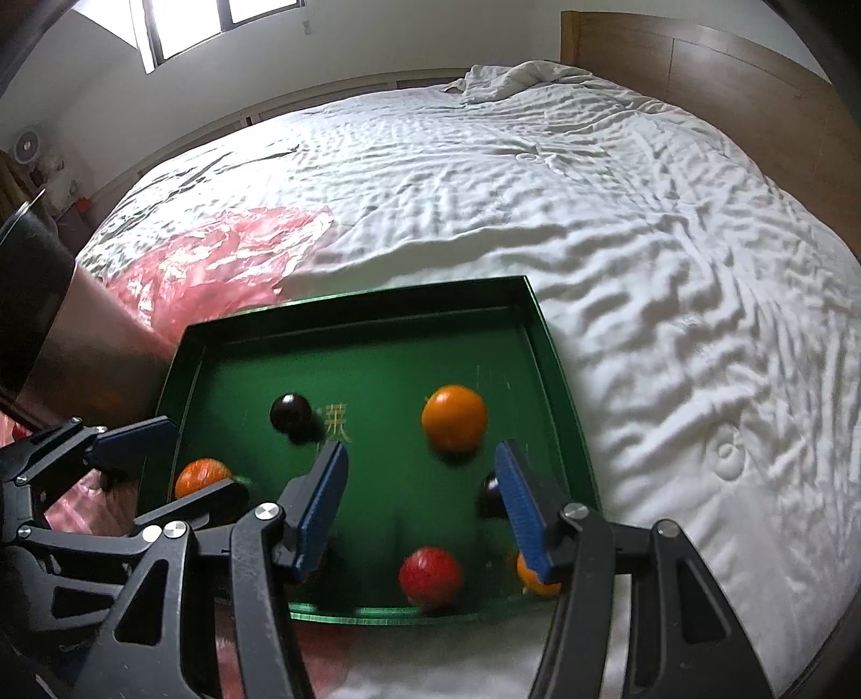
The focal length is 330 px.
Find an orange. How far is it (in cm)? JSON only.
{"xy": [456, 413], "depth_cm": 17.8}
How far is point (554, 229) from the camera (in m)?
0.301
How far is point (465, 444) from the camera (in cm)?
18.1
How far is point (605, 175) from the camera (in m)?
0.407
